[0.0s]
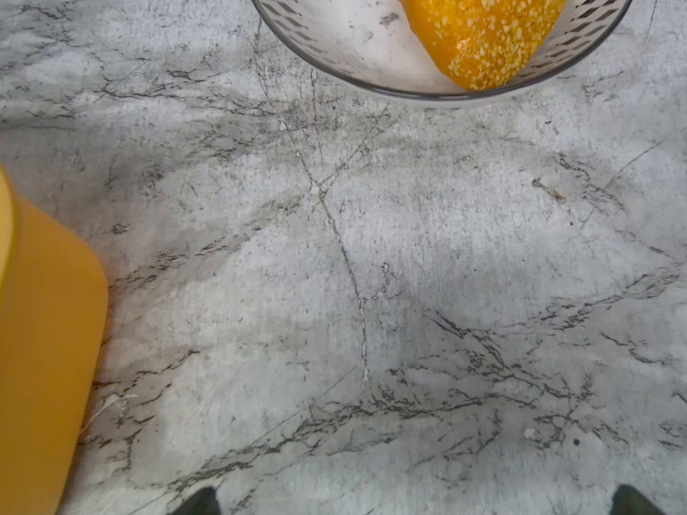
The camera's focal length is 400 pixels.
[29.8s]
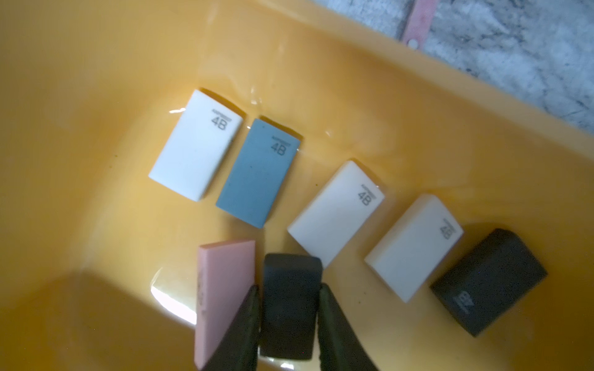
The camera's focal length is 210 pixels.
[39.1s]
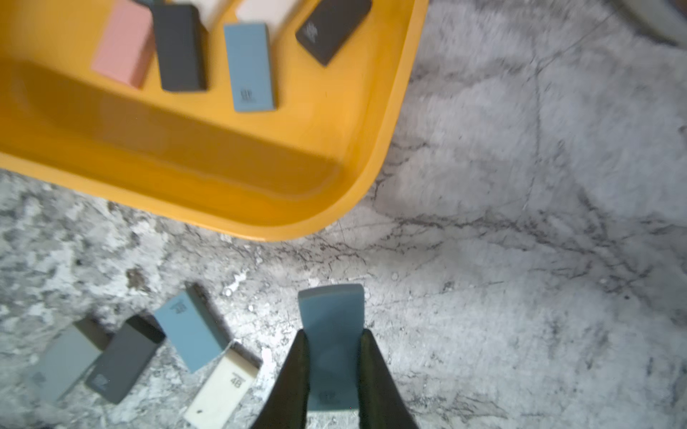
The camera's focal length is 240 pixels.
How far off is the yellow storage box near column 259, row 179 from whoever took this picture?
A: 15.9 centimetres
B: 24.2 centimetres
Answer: A: 15.9 centimetres
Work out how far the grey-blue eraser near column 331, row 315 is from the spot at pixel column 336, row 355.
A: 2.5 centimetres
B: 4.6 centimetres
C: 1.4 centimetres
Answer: C: 1.4 centimetres
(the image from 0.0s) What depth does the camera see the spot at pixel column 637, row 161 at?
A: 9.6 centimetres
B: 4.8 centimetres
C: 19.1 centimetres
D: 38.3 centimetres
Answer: C: 19.1 centimetres
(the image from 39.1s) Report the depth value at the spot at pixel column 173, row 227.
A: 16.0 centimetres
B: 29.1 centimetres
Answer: A: 16.0 centimetres
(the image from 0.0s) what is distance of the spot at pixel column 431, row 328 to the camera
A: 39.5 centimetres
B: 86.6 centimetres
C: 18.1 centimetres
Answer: C: 18.1 centimetres
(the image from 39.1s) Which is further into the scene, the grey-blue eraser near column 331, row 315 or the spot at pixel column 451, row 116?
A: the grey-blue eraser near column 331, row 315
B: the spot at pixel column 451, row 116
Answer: B: the spot at pixel column 451, row 116
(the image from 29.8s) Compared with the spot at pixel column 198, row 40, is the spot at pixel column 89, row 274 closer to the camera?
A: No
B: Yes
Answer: A: No
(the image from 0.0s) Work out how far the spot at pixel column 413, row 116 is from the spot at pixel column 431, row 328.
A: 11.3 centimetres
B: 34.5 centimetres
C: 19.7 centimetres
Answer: A: 11.3 centimetres
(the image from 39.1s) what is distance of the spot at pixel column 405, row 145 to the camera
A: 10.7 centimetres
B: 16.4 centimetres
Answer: B: 16.4 centimetres
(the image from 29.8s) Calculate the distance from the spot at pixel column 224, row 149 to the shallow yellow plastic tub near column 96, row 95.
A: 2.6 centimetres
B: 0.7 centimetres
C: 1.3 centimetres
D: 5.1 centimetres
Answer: D: 5.1 centimetres
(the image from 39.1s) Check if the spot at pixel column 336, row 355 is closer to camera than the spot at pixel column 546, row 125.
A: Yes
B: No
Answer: A: Yes
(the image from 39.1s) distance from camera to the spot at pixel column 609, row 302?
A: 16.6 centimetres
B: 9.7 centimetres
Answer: A: 16.6 centimetres
